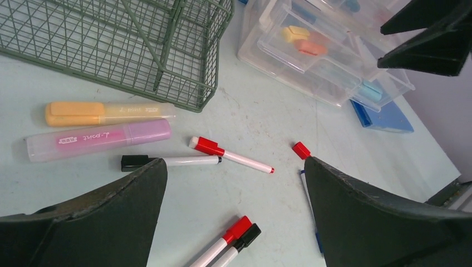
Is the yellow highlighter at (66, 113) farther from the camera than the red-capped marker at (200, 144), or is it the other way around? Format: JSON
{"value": "red-capped marker"}
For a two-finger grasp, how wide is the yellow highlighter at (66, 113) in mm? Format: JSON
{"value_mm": 21}
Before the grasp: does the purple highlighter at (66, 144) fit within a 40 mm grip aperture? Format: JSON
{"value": true}
